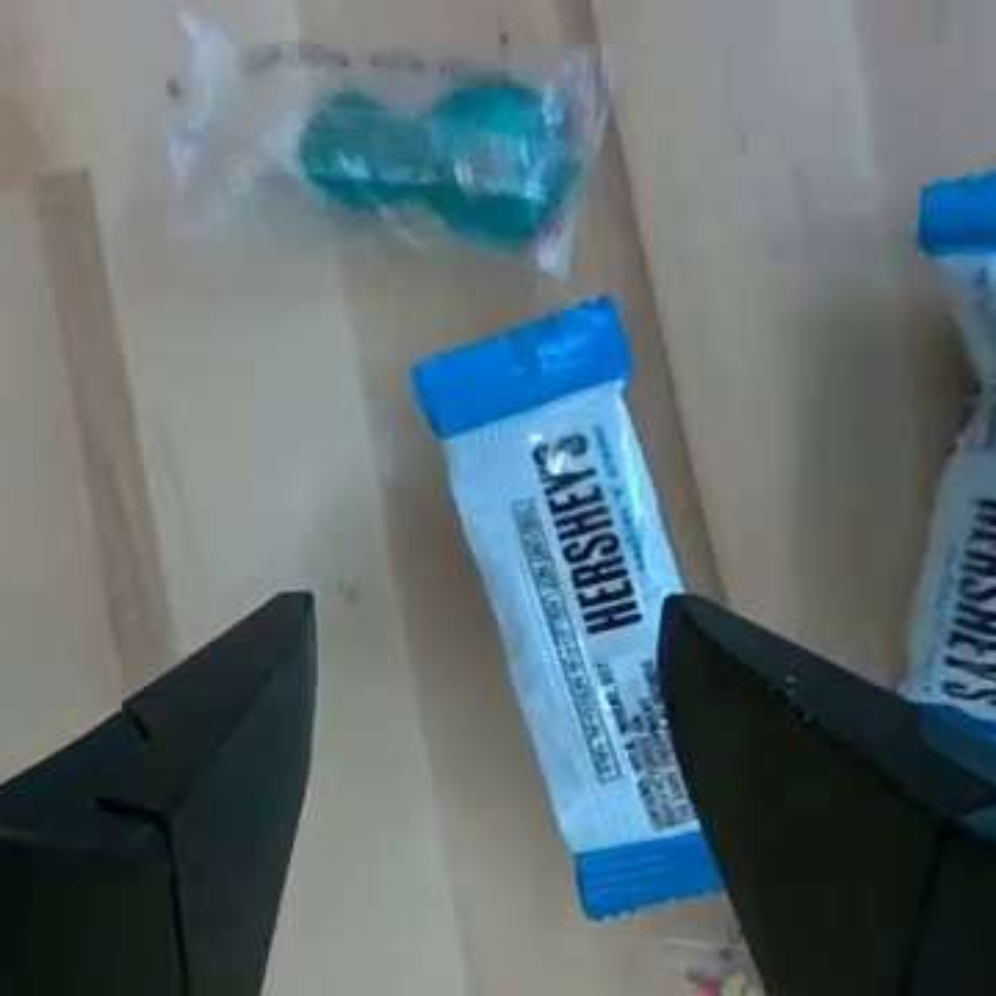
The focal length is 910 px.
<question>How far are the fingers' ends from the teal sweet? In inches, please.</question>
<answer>3.3 inches.</answer>
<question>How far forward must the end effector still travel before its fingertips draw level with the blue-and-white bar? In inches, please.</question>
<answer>1.2 inches.</answer>
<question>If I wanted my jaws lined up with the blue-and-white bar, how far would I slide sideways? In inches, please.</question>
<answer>Right by 0.4 inches.</answer>
